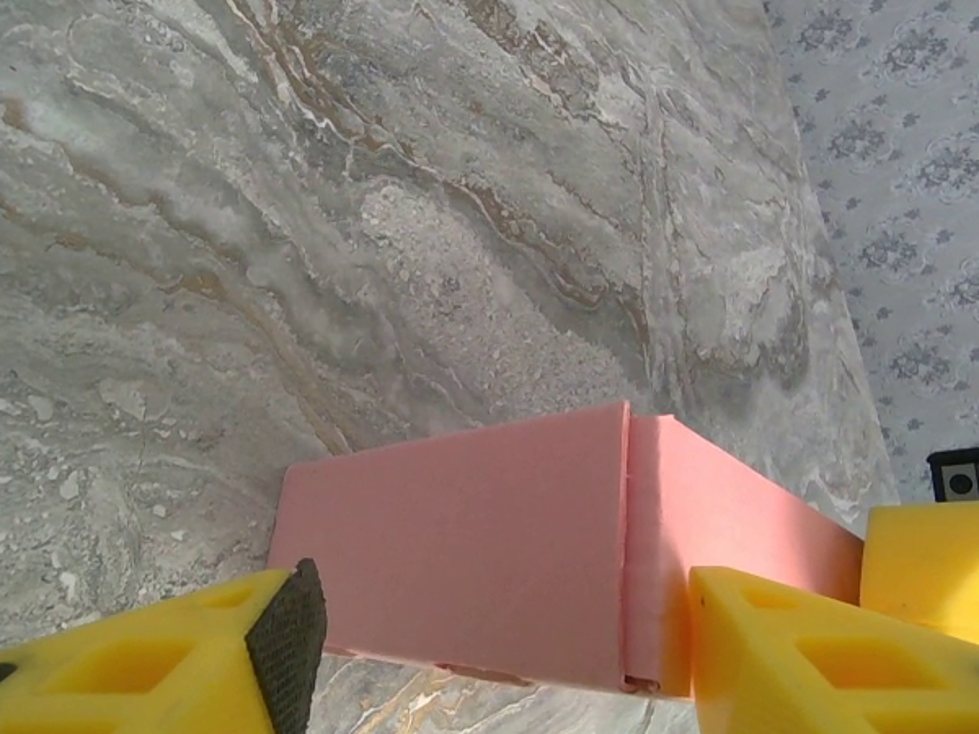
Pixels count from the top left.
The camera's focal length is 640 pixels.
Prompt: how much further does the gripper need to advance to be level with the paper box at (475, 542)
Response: Approx. 1.6 cm.

